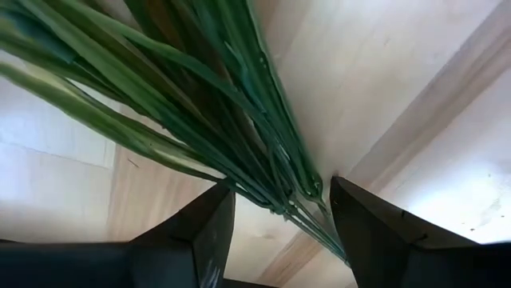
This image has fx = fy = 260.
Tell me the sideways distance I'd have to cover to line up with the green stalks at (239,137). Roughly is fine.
From here, 2cm left.

